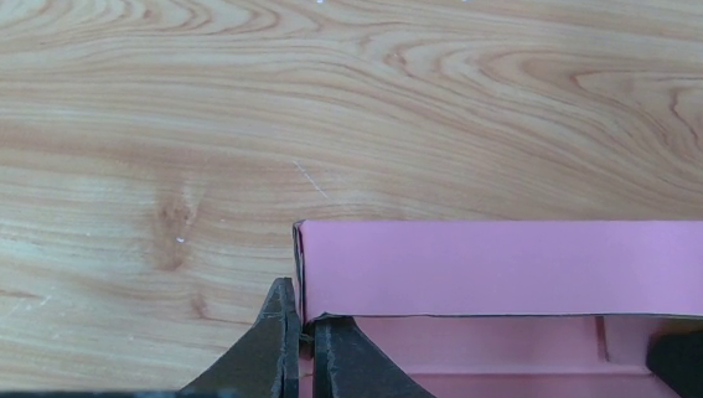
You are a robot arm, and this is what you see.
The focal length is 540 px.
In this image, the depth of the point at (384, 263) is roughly 11.1 cm.
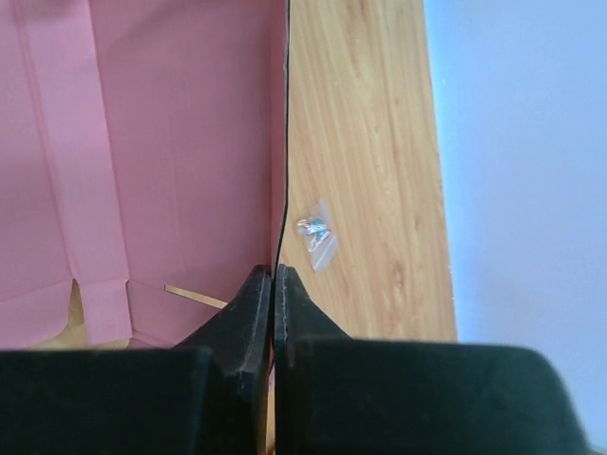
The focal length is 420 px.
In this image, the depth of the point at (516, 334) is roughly 64.5 cm.
